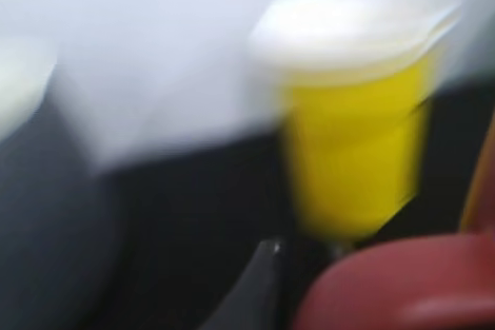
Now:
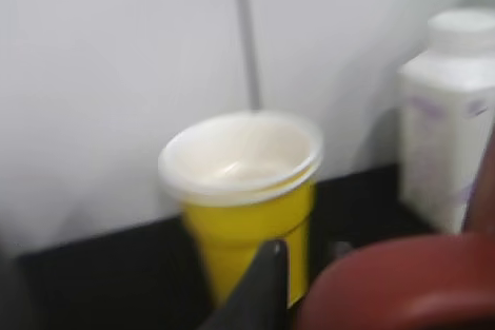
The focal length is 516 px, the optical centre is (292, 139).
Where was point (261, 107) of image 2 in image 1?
hidden
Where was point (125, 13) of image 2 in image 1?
out of view
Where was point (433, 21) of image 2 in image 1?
out of view
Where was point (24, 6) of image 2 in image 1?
out of view
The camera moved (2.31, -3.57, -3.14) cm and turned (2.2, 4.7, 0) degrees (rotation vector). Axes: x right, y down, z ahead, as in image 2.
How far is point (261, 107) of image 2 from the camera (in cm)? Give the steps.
Match in image 1: hidden, so can't triangulate
Estimated depth ≈ 32.2 cm
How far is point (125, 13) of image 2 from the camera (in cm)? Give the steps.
Match in image 1: out of view, so can't triangulate
Estimated depth ≈ 27.4 cm
